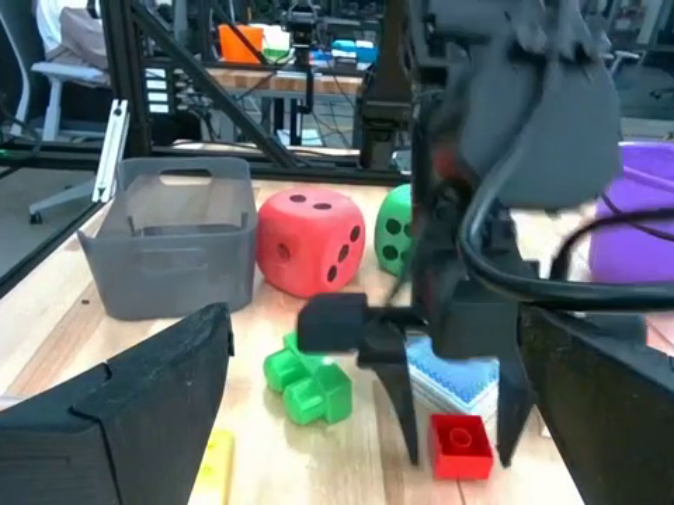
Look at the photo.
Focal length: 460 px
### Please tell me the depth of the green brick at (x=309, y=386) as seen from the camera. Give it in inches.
It's roughly 11.6 inches from the lens.

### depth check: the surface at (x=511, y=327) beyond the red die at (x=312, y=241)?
No

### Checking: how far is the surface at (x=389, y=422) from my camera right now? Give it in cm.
About 30.5 centimeters from the camera.

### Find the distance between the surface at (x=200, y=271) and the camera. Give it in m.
0.370 meters, roughly.

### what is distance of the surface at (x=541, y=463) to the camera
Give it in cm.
Depth: 28.4 centimeters.

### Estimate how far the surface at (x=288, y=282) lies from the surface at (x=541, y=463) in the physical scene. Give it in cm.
My estimate is 24.3 centimeters.

